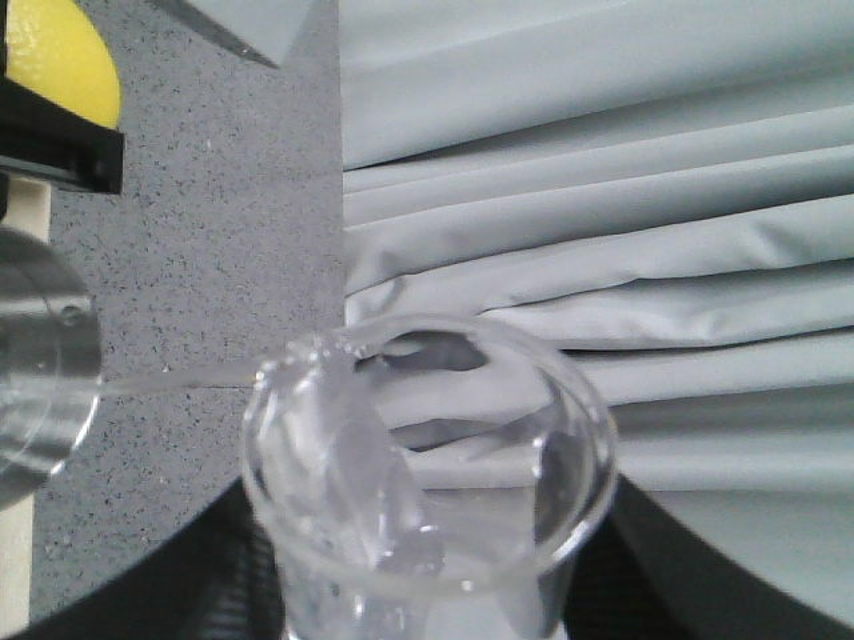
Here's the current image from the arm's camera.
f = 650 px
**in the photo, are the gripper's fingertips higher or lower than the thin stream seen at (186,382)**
Lower.

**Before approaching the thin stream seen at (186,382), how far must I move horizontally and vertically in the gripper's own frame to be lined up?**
Left 5.4 inches, down 4.0 inches.

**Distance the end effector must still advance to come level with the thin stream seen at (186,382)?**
~9.4 inches.

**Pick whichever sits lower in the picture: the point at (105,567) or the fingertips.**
The point at (105,567).

